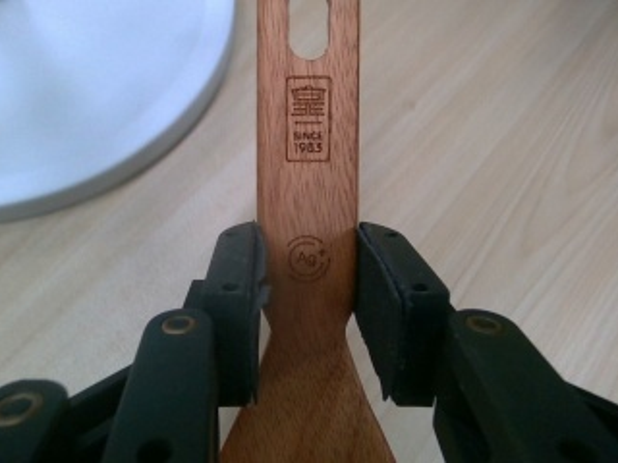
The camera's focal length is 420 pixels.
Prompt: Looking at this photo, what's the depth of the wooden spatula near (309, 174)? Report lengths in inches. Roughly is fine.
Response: 4

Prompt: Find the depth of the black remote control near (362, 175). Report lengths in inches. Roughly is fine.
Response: not in the image

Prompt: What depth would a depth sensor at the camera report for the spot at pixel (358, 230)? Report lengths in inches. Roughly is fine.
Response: 4

